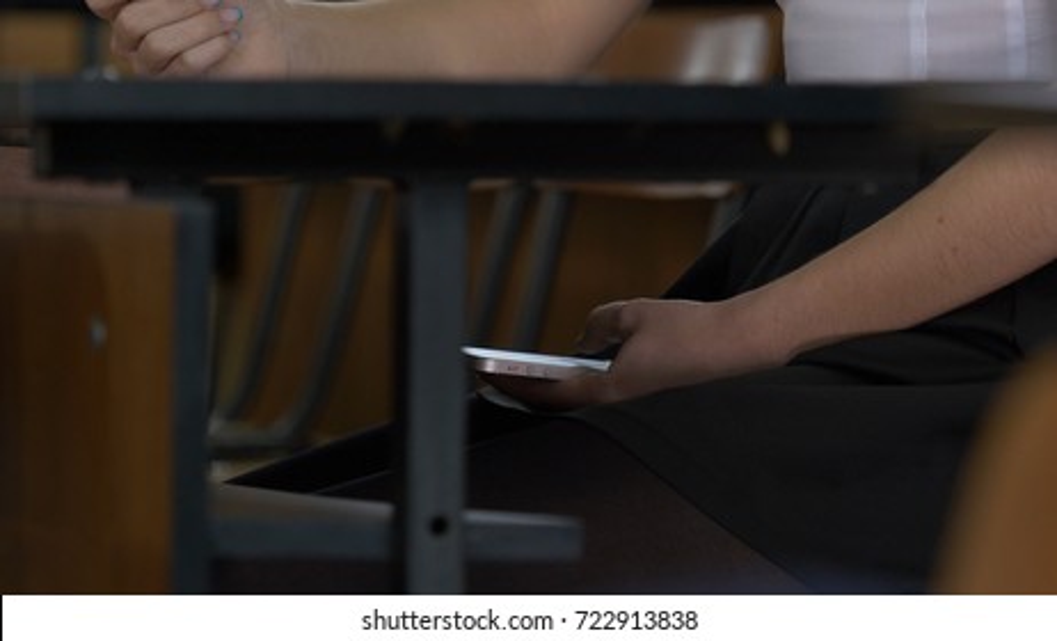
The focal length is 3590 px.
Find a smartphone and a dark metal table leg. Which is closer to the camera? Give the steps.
Smartphone: at (531, 365), depth ≈ 283.9 cm
Dark metal table leg: at (433, 385), depth ≈ 241.9 cm
Depths: 241.9 < 283.9
Closer: dark metal table leg
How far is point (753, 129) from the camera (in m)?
2.376
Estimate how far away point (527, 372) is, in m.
2.841
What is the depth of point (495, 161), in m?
2.391
